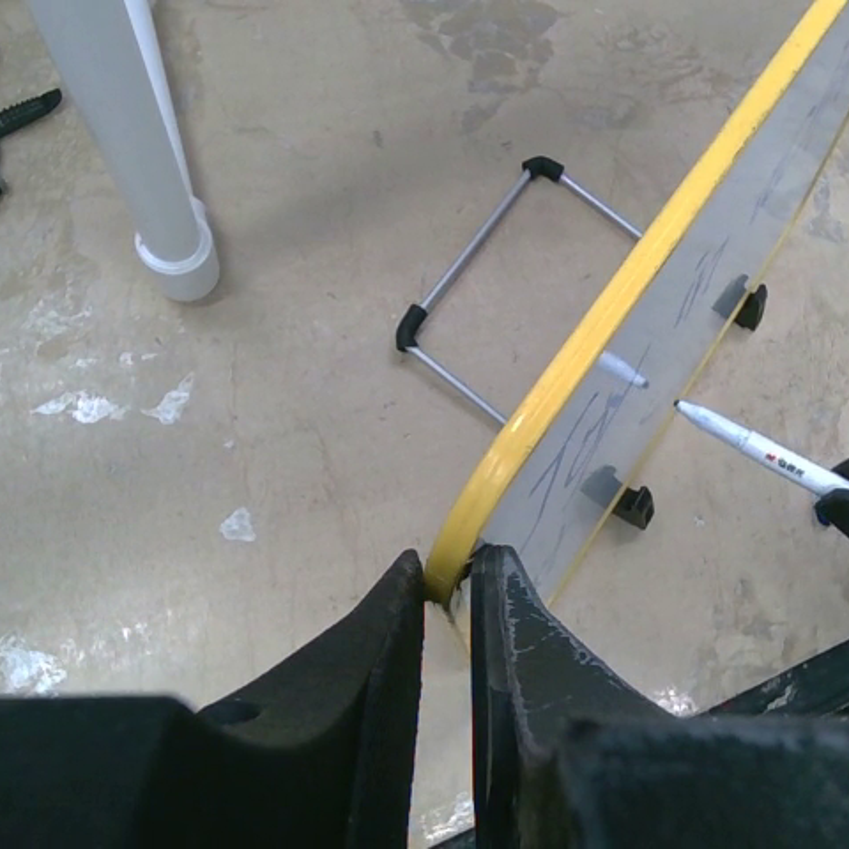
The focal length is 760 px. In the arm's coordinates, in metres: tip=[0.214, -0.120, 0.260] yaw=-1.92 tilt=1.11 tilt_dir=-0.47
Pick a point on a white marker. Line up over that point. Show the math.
White marker: pixel (779, 458)
Where the gripper would land: (460, 555)
Offset right in the picture ≈ 0.137 m
Offset up in the picture ≈ 0.047 m
Picture right, in the arm's axes = (cos(yaw), sin(yaw)) = (cos(-1.92), sin(-1.92)) = (-0.342, -0.940)
Picture up, in the arm's axes = (-sin(yaw), cos(yaw)) = (0.940, -0.342)
Move = offset right · picture right + offset up · picture up = 0.137 · (-0.342, -0.940) + 0.047 · (0.940, -0.342) = (-0.003, -0.145) m
Target = tip + move = (0.214, -0.120) + (-0.003, -0.145) = (0.211, -0.265) m
Distance to move = √((-0.003)² + (-0.145)²) = 0.145 m
Lined up before the move (within 0.02 m)? 0.145 ≥ 0.02, so no
